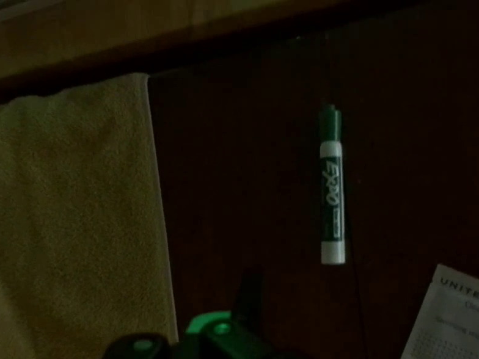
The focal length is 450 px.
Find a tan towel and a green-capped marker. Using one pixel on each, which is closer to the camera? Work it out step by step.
Tan towel: at (50, 214), depth ≈ 43.6 cm
Green-capped marker: at (332, 192), depth ≈ 34.8 cm
Depths: 34.8 < 43.6
Closer to the camera: green-capped marker
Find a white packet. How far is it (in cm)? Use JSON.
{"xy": [453, 329], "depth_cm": 33.0}
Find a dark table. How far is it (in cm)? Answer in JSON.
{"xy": [252, 201], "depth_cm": 38.3}
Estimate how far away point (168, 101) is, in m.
0.404
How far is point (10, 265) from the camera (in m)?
0.449
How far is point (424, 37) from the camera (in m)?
0.332
